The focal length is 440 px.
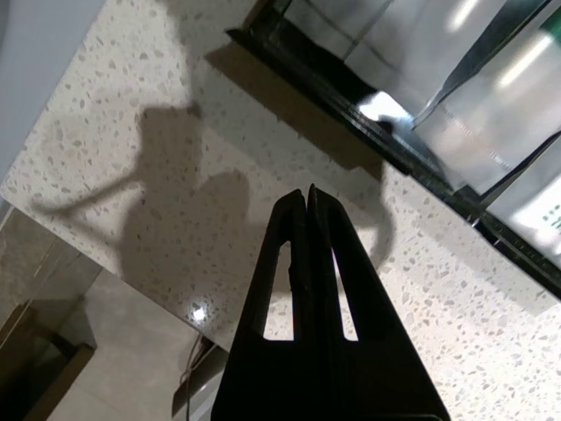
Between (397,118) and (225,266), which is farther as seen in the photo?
(225,266)

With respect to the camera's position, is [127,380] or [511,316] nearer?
[511,316]

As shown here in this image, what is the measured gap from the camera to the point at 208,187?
224 mm

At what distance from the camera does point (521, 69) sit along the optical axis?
0.18 meters

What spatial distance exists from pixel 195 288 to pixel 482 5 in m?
0.19

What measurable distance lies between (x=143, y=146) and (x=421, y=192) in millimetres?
141

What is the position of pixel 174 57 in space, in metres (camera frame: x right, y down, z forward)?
(-0.050, -0.071, 0.207)

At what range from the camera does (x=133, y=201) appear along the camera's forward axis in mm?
227

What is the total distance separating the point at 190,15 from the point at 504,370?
9.86 inches

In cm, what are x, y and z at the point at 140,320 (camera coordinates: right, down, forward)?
(-39.8, 31.3, 121.9)

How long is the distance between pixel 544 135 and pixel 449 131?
0.120 ft

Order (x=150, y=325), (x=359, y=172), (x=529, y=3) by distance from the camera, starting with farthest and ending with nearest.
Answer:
(x=150, y=325)
(x=359, y=172)
(x=529, y=3)

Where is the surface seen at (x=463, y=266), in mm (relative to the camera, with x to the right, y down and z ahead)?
(96, 29, 231)

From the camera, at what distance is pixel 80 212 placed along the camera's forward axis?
0.23 metres

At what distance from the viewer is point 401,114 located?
0.20 metres

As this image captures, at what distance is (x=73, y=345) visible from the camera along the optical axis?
126.7 centimetres

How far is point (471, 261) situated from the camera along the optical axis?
23.0 cm

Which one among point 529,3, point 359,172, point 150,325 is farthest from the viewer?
point 150,325

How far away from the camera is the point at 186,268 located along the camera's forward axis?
0.24m

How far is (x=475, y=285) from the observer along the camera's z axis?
0.766 feet

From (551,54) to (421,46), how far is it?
0.159 feet

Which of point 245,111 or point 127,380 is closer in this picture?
point 245,111

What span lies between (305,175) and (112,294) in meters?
1.12
